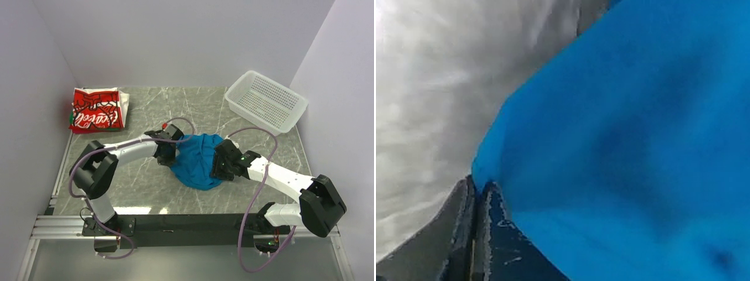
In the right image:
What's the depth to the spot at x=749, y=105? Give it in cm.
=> 15.4 centimeters
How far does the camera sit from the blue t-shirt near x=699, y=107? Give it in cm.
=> 15.1 centimeters
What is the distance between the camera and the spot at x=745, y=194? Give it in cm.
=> 16.3 centimeters
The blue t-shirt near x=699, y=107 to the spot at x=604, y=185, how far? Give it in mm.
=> 38 millimeters
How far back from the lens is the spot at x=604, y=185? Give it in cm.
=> 15.9 centimeters
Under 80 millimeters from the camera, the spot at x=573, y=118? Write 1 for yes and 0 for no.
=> 0
